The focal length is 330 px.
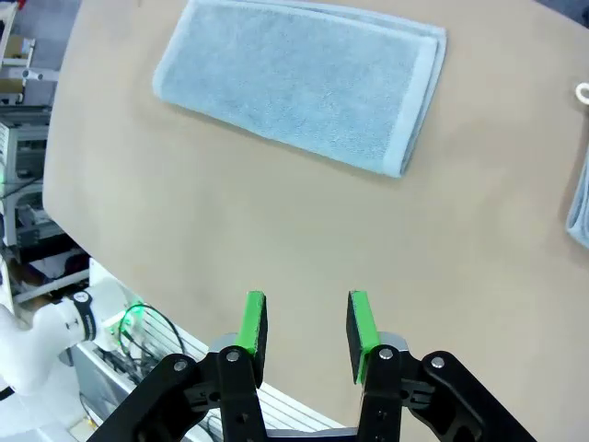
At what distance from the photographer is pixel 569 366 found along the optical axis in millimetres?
276

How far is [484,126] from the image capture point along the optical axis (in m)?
0.290

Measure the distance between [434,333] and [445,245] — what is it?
104 mm

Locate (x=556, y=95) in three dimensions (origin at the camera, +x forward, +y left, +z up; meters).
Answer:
(0.249, -0.269, 0.137)

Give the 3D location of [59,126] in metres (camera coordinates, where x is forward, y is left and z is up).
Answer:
(0.582, 0.525, 0.224)

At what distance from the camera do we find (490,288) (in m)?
0.312

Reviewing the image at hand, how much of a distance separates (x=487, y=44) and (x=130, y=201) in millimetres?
552

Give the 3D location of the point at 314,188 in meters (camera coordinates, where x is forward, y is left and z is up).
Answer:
(0.376, -0.020, 0.045)

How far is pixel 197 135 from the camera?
0.429m

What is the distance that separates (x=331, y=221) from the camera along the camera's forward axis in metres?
0.374

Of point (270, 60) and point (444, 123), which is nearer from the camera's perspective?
point (444, 123)

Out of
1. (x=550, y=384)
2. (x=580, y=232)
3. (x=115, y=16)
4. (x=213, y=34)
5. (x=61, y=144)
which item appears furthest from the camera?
(x=61, y=144)

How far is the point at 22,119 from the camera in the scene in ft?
4.417

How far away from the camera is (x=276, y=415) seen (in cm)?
64.7

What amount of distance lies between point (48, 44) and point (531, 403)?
3534 mm

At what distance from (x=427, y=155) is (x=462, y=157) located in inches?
1.46

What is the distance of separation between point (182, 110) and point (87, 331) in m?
0.573

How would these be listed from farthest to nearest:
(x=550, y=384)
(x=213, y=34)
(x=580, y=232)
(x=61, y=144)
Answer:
(x=61, y=144), (x=213, y=34), (x=550, y=384), (x=580, y=232)

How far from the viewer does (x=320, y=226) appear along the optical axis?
380 mm

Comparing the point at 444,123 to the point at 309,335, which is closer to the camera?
the point at 444,123

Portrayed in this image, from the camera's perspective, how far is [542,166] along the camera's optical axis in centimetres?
27.0

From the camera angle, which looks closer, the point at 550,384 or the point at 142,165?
the point at 550,384

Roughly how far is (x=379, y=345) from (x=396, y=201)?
10.08 inches
